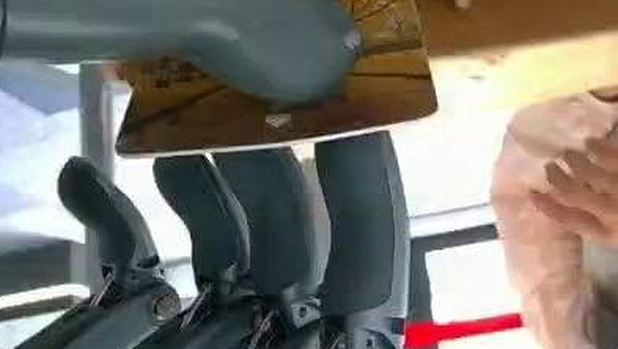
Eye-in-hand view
Now determine: the spot at pixel (568, 312) or the spot at pixel (527, 11), which is farther from the camera? -> the spot at pixel (568, 312)
From the spot at pixel (93, 140), how far is the spot at pixel (595, 107)? [m] -> 1.07 m
Hey, which is nearer the camera, the spot at pixel (43, 299) or the spot at pixel (24, 139)? -> the spot at pixel (24, 139)
Which is nearer in depth, the spot at pixel (595, 107) or the spot at pixel (93, 140)? -> the spot at pixel (595, 107)
Guess how far the spot at pixel (431, 225) is from the lens. [m] -> 3.41 m
The spot at pixel (527, 11) and the spot at pixel (568, 312): distance? [m] -> 0.78 m
